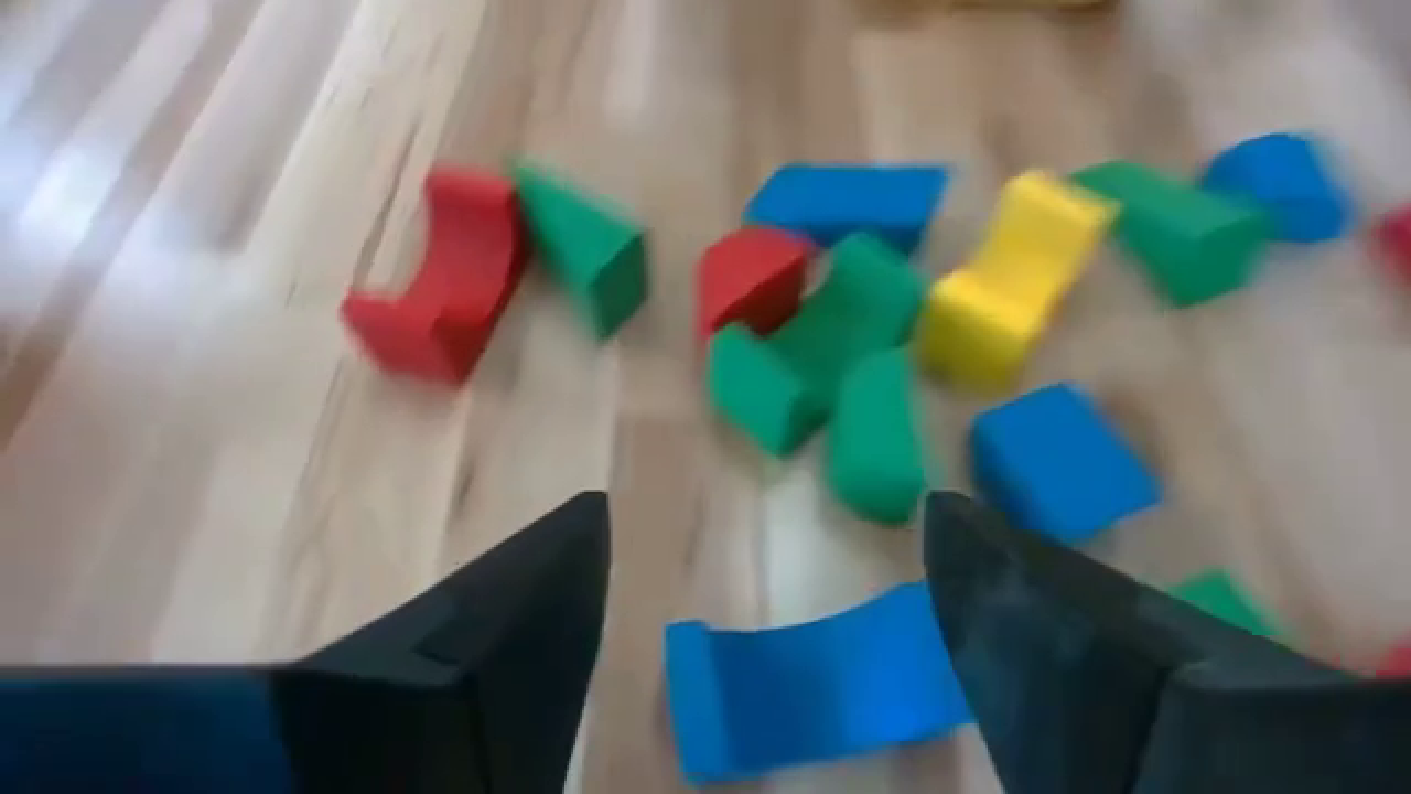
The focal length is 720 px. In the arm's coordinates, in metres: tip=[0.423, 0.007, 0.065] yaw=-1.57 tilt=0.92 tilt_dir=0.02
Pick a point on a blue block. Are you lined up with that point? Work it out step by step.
Blue block: at (814, 676)
Where the gripper would land, going straight down: (760, 646)
Error right in the image ≈ 0.012 m
Error up in the image ≈ -0.007 m
Image right, in the arm's axes = (cos(yaw), sin(yaw)) = (cos(-1.57), sin(-1.57)) = (0.001, -1.000)
Image up, in the arm's axes = (-sin(yaw), cos(yaw)) = (1.000, 0.001)
Move = error right · image right + error up · image up = 0.012 · (0.001, -1.000) + (-0.007) · (1.000, 0.001) = (-0.007, -0.012) m
Target = tip + move = (0.423, 0.007) + (-0.007, -0.012) = (0.416, -0.005) m
Distance to move = √((-0.007)² + (-0.012)²) = 0.014 m
Lined up (within 0.02 m)? 0.014 < 0.02, so yes
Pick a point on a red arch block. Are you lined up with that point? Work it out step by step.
Red arch block: at (442, 279)
Where the gripper would land, going straight down: (760, 646)
Error right in the image ≈ -0.097 m
Error up in the image ≈ 0.111 m
Image right, in the arm's axes = (cos(yaw), sin(yaw)) = (cos(-1.57), sin(-1.57)) = (0.001, -1.000)
Image up, in the arm's axes = (-sin(yaw), cos(yaw)) = (1.000, 0.001)
Move = error right · image right + error up · image up = -0.097 · (0.001, -1.000) + 0.111 · (1.000, 0.001) = (0.111, 0.097) m
Target = tip + move = (0.423, 0.007) + (0.111, 0.097) = (0.534, 0.104) m
Distance to move = √(0.111² + 0.097²) = 0.147 m
Lined up (within 0.02 m)? 0.147 ≥ 0.02, so no
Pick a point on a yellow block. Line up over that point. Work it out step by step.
Yellow block: at (1013, 279)
Where the gripper would land, going straight down: (760, 646)
Error right in the image ≈ 0.080 m
Error up in the image ≈ 0.105 m
Image right, in the arm's axes = (cos(yaw), sin(yaw)) = (cos(-1.57), sin(-1.57)) = (0.001, -1.000)
Image up, in the arm's axes = (-sin(yaw), cos(yaw)) = (1.000, 0.001)
Move = error right · image right + error up · image up = 0.080 · (0.001, -1.000) + 0.105 · (1.000, 0.001) = (0.105, -0.080) m
Target = tip + move = (0.423, 0.007) + (0.105, -0.080) = (0.528, -0.073) m
Distance to move = √(0.105² + (-0.080)²) = 0.132 m
Lined up to begin with (within 0.02 m)? 0.132 ≥ 0.02, so no
